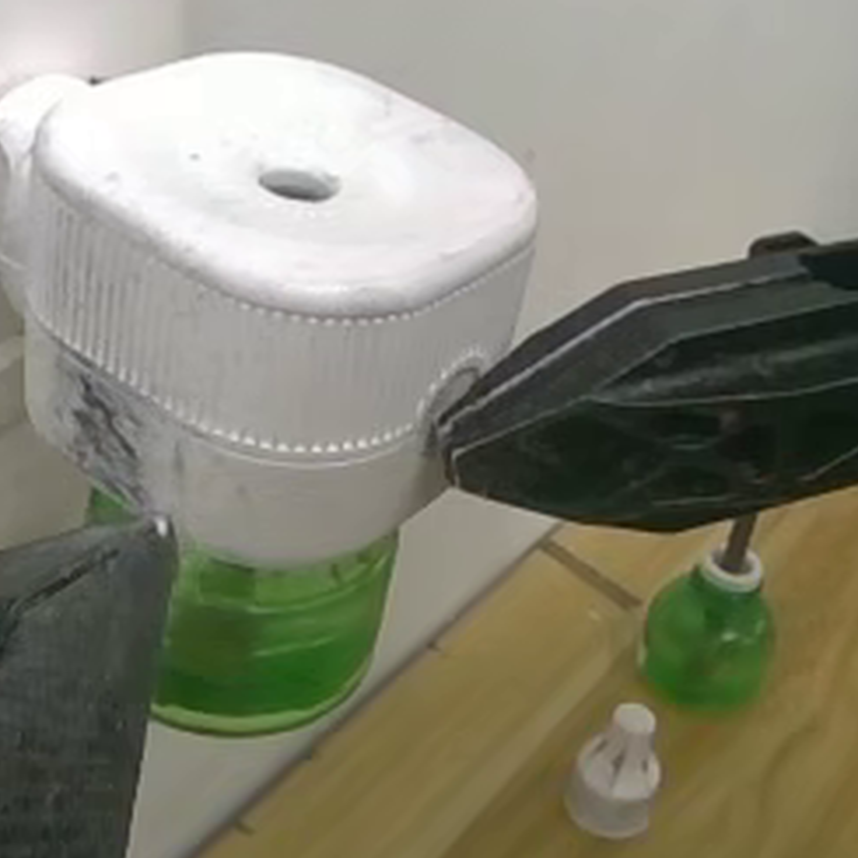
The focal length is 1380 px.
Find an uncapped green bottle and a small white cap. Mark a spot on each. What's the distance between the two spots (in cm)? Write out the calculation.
Uncapped green bottle: at (705, 642), depth ≈ 43.2 cm
Small white cap: at (611, 775), depth ≈ 39.4 cm
Gap in the image plane ≈ 4.5 cm
Depth gap = 43.2 - 39.4 = 3.8 cm
Distance = √(gap in the image plane² + depth gap²) = √(4.5² + 3.8²) = 5.9 cm
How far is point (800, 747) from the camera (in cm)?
44.4
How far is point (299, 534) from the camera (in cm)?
15.6
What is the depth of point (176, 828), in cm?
36.9
